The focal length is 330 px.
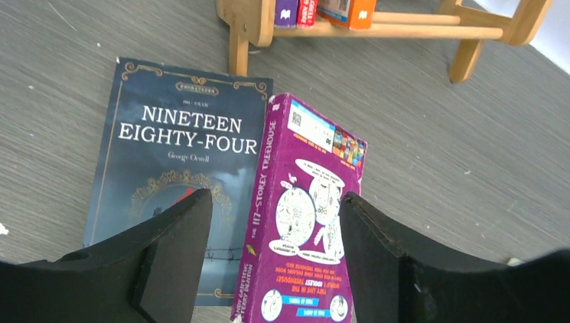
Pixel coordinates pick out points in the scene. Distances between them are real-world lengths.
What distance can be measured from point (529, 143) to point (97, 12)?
63.5 centimetres

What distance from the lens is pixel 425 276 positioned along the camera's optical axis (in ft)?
0.206

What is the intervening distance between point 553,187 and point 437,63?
0.921 feet

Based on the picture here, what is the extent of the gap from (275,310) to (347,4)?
266 mm

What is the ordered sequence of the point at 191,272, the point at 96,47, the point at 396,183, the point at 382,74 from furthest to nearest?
1. the point at 382,74
2. the point at 396,183
3. the point at 96,47
4. the point at 191,272

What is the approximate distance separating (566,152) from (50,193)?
0.745 meters

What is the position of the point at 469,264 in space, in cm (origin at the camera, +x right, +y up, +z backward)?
(3.9, -2.2, -6.9)

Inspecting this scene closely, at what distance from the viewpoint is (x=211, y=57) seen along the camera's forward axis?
14.51 inches

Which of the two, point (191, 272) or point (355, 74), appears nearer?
point (191, 272)

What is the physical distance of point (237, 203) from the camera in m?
0.298

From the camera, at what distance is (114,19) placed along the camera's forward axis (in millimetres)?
338

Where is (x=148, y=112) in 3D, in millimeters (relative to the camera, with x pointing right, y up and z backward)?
(-122, 43, -291)

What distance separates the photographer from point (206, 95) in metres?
0.310

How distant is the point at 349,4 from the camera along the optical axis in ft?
0.950

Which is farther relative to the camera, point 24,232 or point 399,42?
point 399,42

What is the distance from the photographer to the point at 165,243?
0.092 m

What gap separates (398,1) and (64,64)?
1.475 feet

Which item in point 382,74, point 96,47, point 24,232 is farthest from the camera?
point 382,74

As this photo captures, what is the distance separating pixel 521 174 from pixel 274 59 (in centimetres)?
42.2

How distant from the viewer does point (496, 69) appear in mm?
548

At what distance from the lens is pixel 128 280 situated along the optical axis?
71 mm

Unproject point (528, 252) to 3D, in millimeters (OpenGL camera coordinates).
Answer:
(354, -132, -482)

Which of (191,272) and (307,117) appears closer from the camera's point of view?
(191,272)
